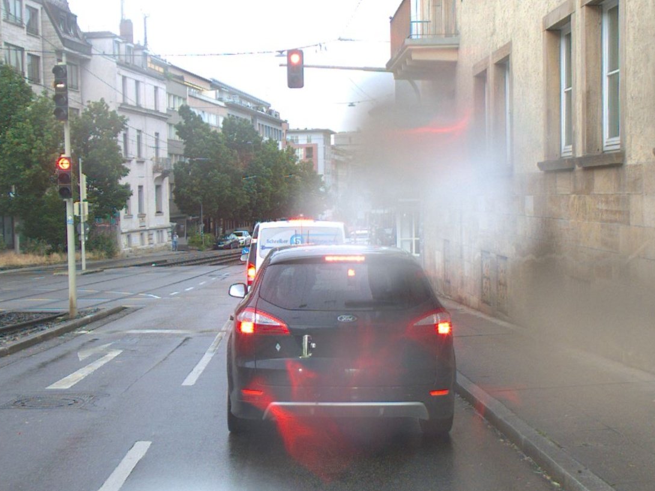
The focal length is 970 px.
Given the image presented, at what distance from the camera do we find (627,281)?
1067 centimetres

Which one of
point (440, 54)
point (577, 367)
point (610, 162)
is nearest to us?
point (577, 367)

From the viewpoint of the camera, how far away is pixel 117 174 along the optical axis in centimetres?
6555

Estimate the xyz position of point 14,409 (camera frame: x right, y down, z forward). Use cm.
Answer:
(-288, 143, 890)

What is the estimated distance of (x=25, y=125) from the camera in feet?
172

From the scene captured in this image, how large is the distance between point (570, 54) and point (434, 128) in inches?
432

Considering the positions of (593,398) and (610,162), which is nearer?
(593,398)

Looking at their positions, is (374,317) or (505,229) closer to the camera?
(374,317)

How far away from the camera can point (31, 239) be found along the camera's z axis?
5830cm

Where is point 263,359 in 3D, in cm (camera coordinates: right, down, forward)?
(-46, 79, 704)

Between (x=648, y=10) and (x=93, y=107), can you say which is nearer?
(x=648, y=10)

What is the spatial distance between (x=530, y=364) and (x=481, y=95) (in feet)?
29.2

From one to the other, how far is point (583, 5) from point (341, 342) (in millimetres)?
6778

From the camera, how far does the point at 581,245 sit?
12213mm

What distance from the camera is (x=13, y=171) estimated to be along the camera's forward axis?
176 ft

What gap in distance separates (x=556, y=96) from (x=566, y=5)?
133 cm

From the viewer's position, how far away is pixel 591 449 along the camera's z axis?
6583mm

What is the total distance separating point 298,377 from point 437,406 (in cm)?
103

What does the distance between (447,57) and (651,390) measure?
12.9 m

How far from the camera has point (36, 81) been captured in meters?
67.4

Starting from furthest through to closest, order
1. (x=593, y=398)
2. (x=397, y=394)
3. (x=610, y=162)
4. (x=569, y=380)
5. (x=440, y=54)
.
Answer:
1. (x=440, y=54)
2. (x=610, y=162)
3. (x=569, y=380)
4. (x=593, y=398)
5. (x=397, y=394)

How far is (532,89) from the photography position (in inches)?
575

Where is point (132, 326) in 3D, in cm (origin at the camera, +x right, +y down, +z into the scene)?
(-356, 142, 1766)
